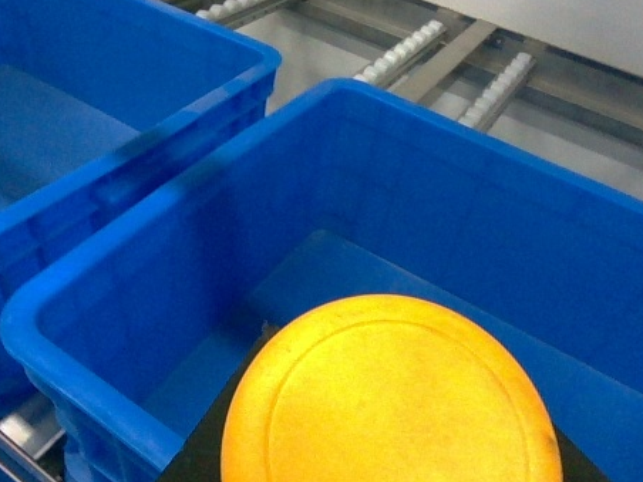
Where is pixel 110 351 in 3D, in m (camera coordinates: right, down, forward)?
(-0.125, 0.065, 0.335)

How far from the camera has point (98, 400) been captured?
0.231 metres

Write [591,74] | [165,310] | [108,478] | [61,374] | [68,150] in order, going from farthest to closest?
1. [591,74]
2. [68,150]
3. [165,310]
4. [108,478]
5. [61,374]

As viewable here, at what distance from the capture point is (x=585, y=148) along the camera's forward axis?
99.1 cm

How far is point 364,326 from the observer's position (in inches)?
2.81

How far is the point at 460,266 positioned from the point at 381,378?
0.438m

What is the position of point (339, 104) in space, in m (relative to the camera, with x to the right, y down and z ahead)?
(0.014, -0.110, 0.456)

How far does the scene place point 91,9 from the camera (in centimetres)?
55.7

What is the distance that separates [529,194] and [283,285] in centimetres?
21.5

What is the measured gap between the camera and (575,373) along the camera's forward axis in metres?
0.474

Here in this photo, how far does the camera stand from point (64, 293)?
27.6 centimetres

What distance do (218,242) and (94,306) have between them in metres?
0.110

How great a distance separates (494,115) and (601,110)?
239 millimetres

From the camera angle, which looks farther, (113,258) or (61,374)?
(113,258)

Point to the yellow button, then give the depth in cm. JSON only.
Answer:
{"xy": [390, 428], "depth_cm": 6.5}

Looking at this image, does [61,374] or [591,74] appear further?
[591,74]

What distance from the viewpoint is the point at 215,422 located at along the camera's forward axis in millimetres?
69

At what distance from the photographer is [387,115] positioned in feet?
1.464
